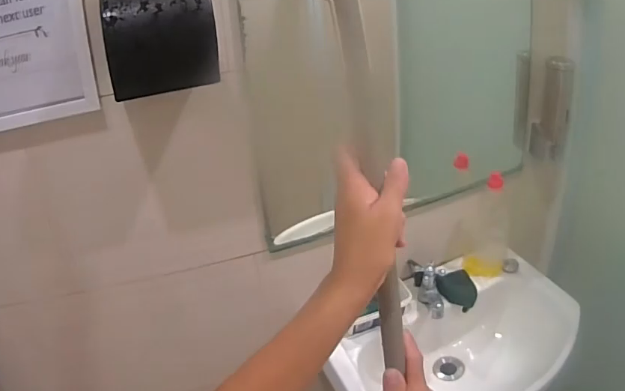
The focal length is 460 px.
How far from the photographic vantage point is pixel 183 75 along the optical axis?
1.536ft

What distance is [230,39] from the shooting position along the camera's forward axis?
58.8cm

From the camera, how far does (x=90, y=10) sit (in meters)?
0.498

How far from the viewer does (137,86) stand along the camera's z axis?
18.05 inches

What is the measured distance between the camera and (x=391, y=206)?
0.374 meters

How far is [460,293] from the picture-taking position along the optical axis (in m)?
0.882

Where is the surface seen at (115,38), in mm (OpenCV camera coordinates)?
(-206, -158, 428)

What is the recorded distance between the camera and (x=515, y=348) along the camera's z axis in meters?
0.823

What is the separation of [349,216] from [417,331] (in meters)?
0.591

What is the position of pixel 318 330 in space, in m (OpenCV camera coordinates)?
(0.005, 0.110, 0.365)

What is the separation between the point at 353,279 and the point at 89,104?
0.411m

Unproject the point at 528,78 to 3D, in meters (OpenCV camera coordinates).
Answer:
(0.448, -0.226, 0.859)

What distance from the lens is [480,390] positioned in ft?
2.704

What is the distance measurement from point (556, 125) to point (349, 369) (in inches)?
24.94

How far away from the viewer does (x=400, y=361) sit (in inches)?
17.16
